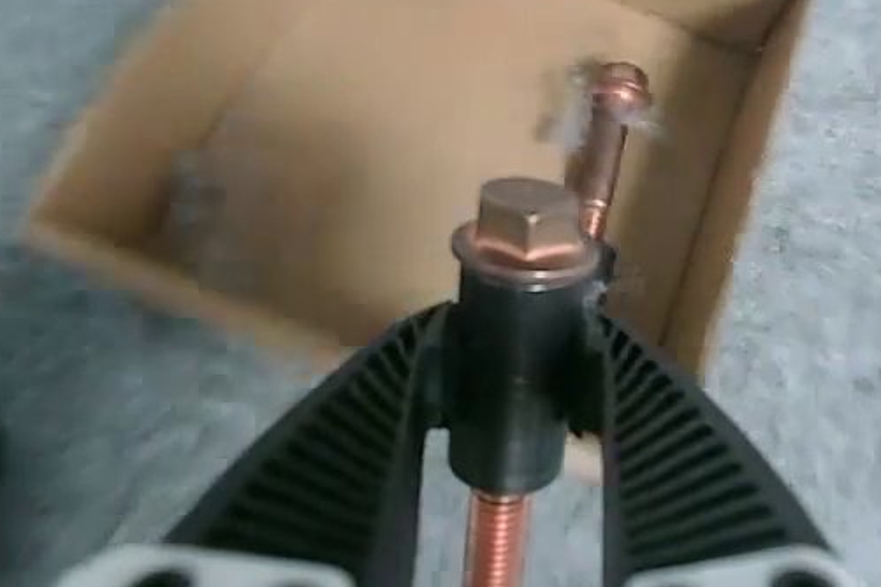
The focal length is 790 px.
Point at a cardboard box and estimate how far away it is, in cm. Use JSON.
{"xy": [382, 9], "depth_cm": 26.3}
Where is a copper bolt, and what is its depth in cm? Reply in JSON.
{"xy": [495, 529], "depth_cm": 12.0}
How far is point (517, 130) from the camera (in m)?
0.25
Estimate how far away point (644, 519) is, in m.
0.09
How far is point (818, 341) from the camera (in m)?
0.23
